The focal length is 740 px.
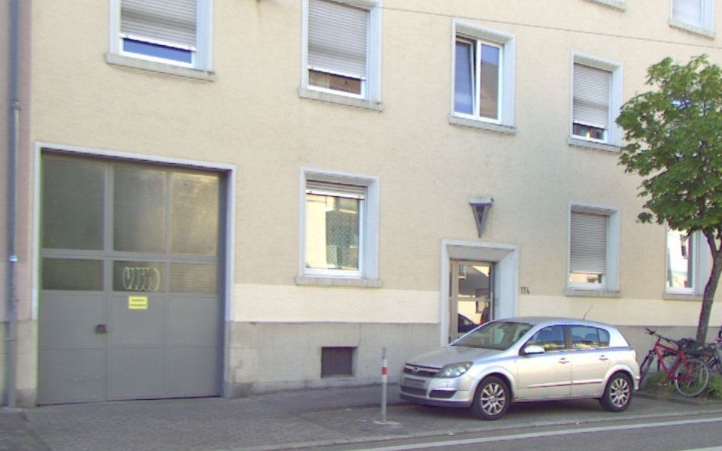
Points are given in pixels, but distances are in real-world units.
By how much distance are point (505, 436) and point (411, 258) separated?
18.8 ft

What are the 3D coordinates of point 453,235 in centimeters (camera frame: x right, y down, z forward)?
(185, 21, 1490)

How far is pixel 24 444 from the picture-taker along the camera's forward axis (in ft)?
25.9

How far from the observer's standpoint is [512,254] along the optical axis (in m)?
15.6

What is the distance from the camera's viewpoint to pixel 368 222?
13880mm

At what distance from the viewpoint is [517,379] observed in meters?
10.8

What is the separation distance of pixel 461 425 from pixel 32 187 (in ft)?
22.9

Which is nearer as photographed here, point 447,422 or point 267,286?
point 447,422

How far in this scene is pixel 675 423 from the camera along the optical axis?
1003 cm

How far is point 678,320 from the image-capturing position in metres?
18.3

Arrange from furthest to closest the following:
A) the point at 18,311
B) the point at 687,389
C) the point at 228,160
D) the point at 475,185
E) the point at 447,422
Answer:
the point at 475,185 > the point at 687,389 > the point at 228,160 > the point at 18,311 > the point at 447,422

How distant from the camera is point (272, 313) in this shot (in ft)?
41.5

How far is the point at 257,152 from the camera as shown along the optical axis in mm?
12789

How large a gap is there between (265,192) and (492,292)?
5568 mm

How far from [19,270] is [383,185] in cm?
656

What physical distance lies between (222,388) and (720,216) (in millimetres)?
9649

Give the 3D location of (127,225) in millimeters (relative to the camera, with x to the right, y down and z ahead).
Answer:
(-3726, 2, 11775)

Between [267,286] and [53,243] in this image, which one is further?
[267,286]

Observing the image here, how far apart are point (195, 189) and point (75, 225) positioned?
318 cm

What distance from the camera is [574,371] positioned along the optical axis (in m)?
11.4

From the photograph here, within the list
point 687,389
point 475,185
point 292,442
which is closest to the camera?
point 292,442

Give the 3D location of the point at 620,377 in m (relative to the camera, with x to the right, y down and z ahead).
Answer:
(4.23, 2.39, 12.01)
